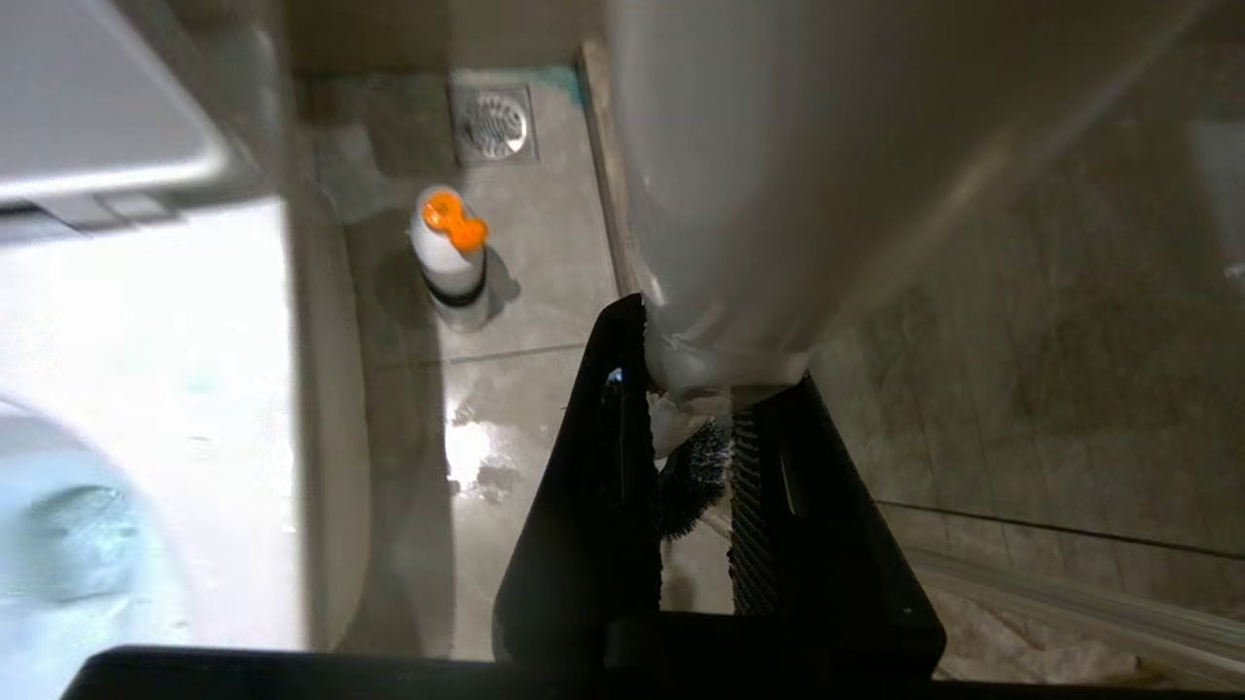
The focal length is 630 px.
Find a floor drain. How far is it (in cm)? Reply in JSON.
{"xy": [494, 134], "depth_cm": 77.8}
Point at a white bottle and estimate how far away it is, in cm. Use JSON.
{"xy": [447, 231], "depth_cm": 48.1}
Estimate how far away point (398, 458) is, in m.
0.694
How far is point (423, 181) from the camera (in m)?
0.752
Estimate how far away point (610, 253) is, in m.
0.778
